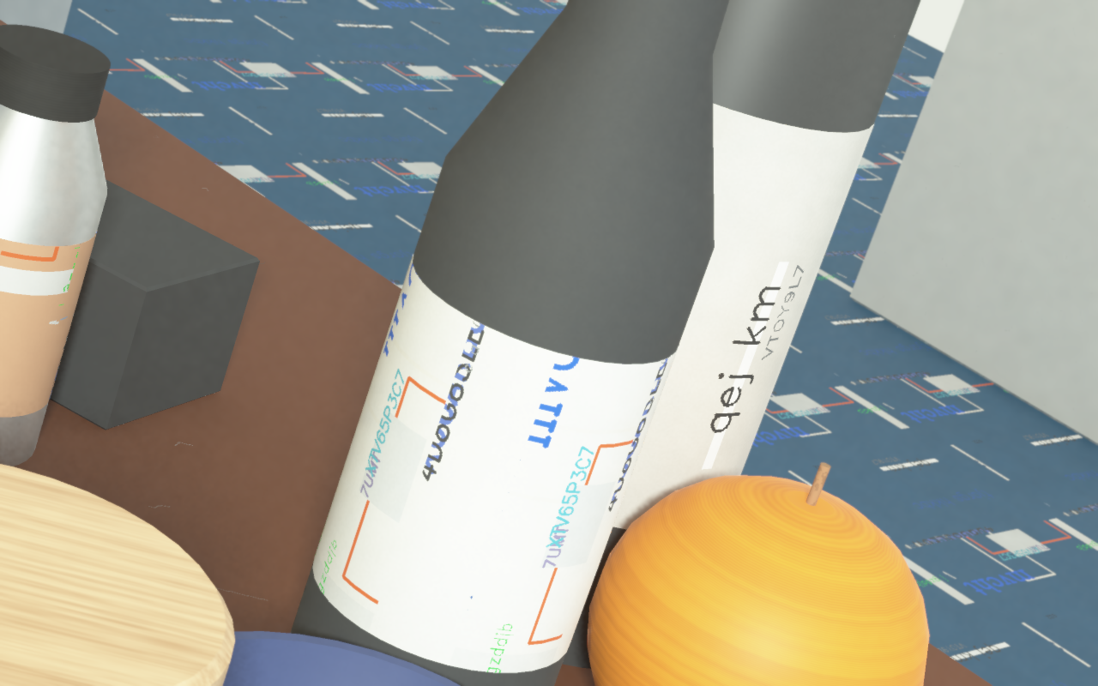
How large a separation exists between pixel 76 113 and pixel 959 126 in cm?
311.4

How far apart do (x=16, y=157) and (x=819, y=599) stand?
0.219 metres

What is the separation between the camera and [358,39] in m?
4.262

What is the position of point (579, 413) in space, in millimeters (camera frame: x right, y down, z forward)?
(6, 15, 582)

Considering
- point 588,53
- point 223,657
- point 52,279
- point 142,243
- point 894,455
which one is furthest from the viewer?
point 894,455

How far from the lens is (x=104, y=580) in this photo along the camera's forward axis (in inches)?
17.53

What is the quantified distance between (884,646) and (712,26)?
0.155 m

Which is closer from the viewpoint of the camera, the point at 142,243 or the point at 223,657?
the point at 223,657

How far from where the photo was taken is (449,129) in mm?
3980

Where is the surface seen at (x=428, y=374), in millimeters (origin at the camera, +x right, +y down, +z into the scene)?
(-25, 7, 586)

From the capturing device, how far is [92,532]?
45.9cm

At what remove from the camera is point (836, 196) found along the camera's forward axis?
684mm

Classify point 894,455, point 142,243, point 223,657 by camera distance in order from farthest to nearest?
1. point 894,455
2. point 142,243
3. point 223,657

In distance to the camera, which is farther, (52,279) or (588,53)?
(52,279)

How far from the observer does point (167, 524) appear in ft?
2.332

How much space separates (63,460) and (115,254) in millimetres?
60

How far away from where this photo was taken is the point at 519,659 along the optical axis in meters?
0.606

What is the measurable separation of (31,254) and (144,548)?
0.781ft

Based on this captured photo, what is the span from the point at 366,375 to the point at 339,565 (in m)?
0.239

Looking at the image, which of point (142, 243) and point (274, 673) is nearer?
point (274, 673)

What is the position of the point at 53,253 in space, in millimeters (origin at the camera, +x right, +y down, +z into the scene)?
(-121, -22, 687)

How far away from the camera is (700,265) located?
586 millimetres

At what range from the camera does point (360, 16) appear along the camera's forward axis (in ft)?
14.377
